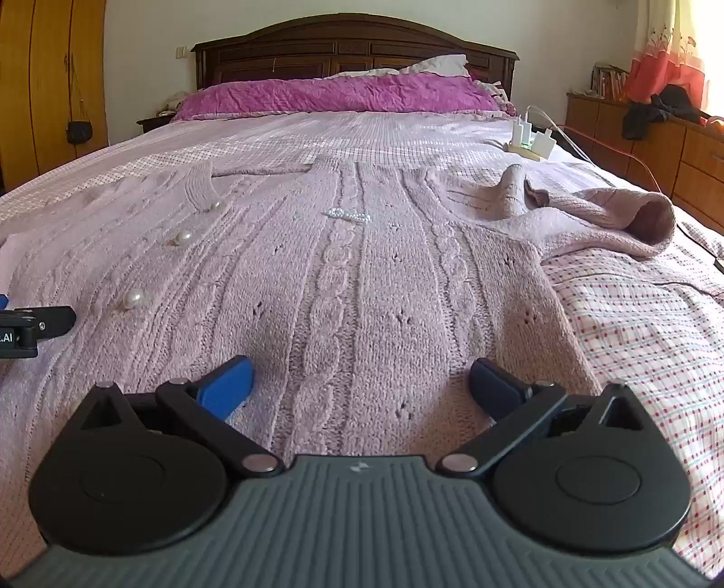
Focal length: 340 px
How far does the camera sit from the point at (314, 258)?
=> 0.205 m.
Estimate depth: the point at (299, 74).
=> 1.808 m.
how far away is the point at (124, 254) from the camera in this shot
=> 0.201 m.
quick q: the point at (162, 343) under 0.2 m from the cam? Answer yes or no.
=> Yes.
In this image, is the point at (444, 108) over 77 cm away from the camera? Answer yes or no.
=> Yes.
